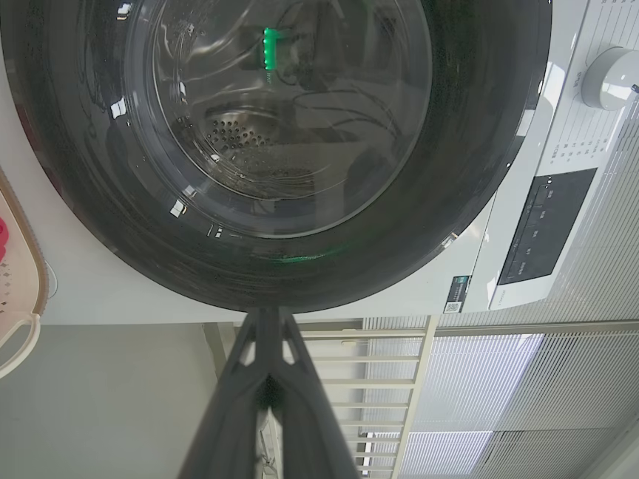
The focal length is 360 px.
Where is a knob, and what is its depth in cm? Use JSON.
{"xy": [617, 72], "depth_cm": 32.5}
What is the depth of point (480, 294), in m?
0.503
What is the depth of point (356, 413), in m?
2.260
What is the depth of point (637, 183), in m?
1.406
